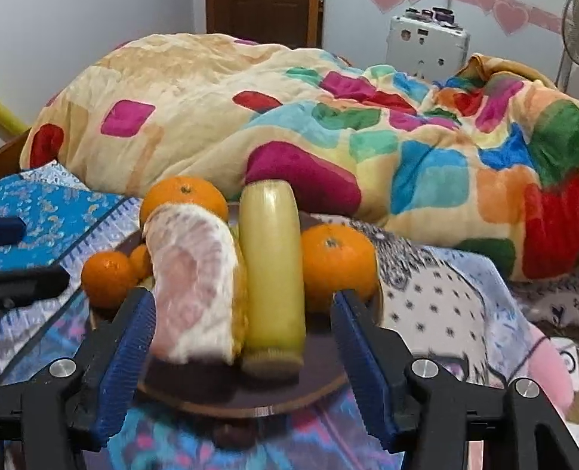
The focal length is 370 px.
**Question:** Report the depth value at the spot at 122,468. Answer in mm. No need to be exact.
**Answer:** 149 millimetres

**Question:** Give me the depth of the spot at 12,225. Answer in mm. No need to be exact.
**Answer:** 167 millimetres

**Question:** What's the depth to the spot at 365,2? Answer in mm. No need to be exact.
**Answer:** 1650 millimetres

**Question:** Which of the spot at 242,95 and the spot at 321,359 is at the greater distance from the camera?
**Answer:** the spot at 242,95

